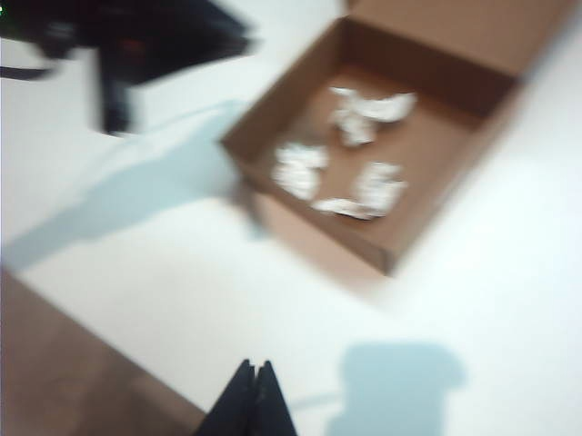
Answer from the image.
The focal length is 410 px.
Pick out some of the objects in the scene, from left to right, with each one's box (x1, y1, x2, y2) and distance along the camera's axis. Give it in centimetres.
- brown cardboard box: [223, 0, 574, 272]; 36.3 cm
- crumpled white paper: [271, 143, 328, 201]; 39.1 cm
- crumpled white paper: [312, 162, 407, 220]; 35.4 cm
- crumpled white paper: [330, 87, 417, 147]; 39.6 cm

